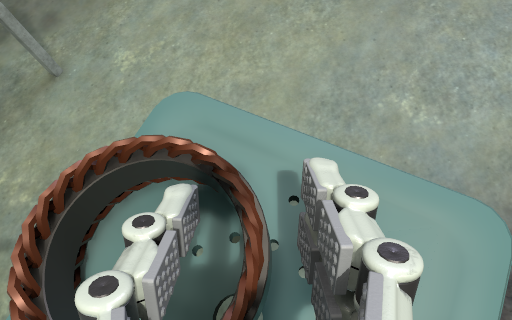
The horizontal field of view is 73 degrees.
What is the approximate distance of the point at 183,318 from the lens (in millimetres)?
191

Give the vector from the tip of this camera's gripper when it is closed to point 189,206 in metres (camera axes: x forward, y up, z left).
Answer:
(-0.009, 0.004, 0.023)

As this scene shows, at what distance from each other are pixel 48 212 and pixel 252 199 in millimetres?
107

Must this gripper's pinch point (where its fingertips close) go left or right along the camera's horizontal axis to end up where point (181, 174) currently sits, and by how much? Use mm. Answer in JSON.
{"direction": "left", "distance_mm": 41}

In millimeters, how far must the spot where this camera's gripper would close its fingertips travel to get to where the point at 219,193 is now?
78

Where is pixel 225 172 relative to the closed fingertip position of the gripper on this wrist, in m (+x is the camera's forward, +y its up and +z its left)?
(0.023, 0.016, 0.012)

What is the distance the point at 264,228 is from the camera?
0.543 feet

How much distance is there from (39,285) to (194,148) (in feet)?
0.32

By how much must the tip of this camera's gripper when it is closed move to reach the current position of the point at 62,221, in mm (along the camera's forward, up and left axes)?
(34, -9, 97)

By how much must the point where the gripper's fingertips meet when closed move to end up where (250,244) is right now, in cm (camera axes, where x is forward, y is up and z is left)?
(0.8, -1.5, 0.0)

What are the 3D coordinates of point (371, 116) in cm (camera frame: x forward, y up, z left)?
(78.0, 9.8, -26.1)

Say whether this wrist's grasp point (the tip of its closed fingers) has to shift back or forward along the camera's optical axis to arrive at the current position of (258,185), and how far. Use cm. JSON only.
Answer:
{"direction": "forward", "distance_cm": 7.5}

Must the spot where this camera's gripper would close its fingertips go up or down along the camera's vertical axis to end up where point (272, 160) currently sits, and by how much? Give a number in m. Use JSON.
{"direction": "up", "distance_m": 0.022}

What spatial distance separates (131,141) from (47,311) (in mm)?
88

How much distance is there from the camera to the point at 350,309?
0.344 ft

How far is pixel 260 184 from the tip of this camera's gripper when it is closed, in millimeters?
76

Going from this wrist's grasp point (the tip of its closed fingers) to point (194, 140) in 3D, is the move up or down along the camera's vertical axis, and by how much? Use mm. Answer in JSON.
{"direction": "up", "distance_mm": 36}

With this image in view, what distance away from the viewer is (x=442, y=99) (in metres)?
0.78

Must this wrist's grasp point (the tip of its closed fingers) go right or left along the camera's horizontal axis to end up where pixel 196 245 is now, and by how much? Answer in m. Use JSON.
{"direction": "left", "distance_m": 0.033}

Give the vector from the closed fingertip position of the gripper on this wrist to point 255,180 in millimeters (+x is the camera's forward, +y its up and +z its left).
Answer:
(77, 9, -3)
